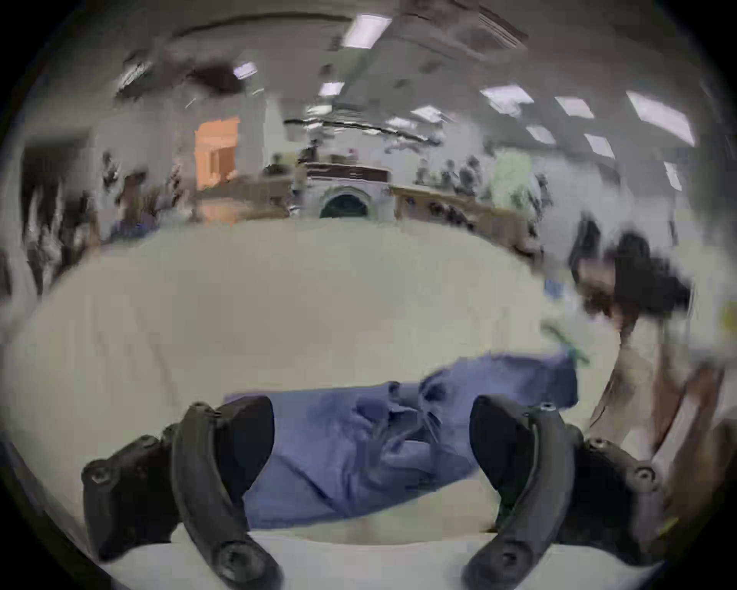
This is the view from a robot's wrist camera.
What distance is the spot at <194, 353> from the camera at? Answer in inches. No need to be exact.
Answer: about 9 in
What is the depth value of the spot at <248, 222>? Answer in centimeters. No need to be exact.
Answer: about 80 cm
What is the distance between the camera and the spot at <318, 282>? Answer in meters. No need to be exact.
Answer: about 0.44 m
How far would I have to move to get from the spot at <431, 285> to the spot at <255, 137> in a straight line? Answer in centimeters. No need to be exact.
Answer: about 630 cm
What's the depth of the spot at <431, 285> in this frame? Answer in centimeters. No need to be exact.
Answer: about 50 cm
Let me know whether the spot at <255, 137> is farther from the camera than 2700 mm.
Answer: yes
